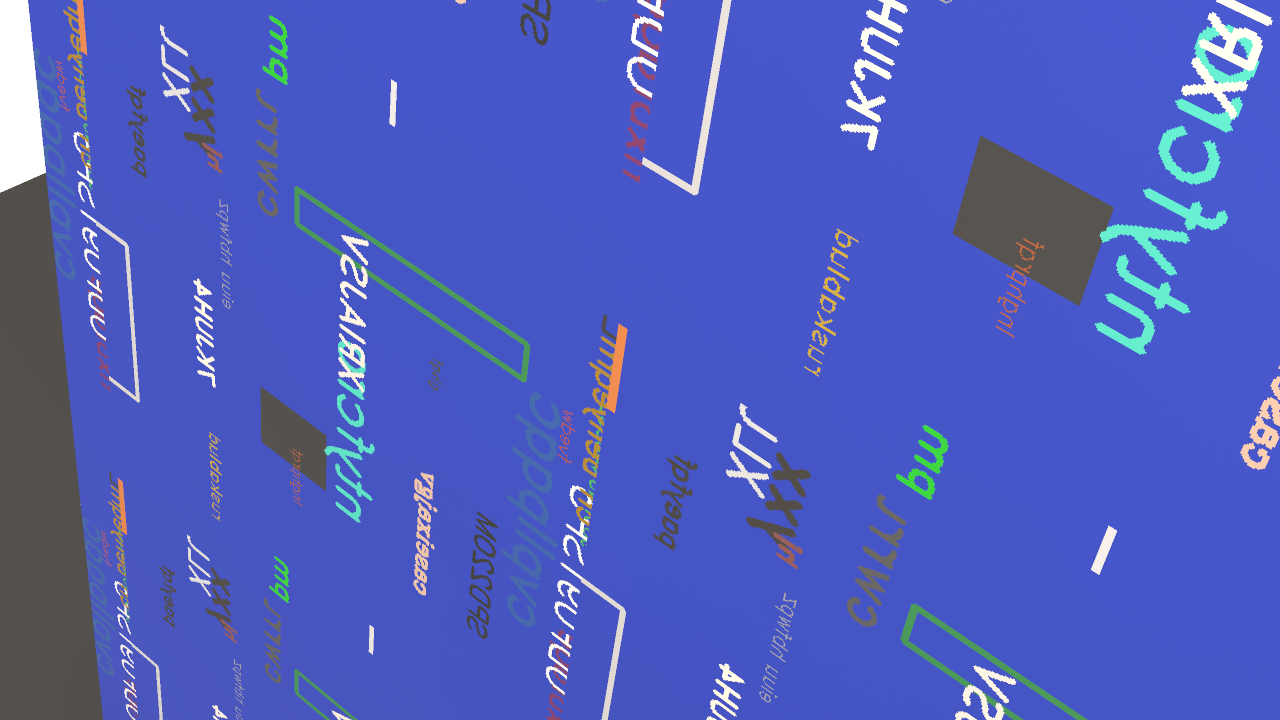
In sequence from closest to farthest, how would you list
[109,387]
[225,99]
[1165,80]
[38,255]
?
1. [1165,80]
2. [225,99]
3. [109,387]
4. [38,255]

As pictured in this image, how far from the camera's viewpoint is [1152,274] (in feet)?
0.52

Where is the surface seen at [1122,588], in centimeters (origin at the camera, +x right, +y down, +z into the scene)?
(4.4, 2.1, 17.6)

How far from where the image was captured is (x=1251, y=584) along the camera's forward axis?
16.6 cm

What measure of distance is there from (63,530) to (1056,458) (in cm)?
28.8

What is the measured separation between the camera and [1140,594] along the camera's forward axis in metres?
0.17

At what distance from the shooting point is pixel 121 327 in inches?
11.09

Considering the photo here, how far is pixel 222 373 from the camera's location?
0.27m

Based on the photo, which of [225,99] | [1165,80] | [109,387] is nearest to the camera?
[1165,80]

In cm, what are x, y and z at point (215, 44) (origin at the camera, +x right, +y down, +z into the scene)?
(-5.1, -3.8, 23.2)

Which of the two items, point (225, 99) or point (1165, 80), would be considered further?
point (225, 99)

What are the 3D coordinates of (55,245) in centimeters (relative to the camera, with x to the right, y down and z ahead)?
(-8.6, -1.7, 28.4)

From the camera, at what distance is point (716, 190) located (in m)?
0.19

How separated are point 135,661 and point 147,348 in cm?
7.9

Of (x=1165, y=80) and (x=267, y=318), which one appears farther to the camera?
(x=267, y=318)

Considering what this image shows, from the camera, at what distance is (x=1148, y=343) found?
0.531ft

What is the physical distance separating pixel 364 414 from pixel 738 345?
0.07 m

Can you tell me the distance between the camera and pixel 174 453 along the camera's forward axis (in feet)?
0.95

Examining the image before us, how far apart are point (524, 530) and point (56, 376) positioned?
24.3 centimetres

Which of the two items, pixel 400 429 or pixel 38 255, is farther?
pixel 38 255

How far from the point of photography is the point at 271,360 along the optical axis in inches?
10.15

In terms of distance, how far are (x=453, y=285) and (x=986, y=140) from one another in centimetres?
7.9

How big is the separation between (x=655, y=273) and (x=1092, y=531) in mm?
52
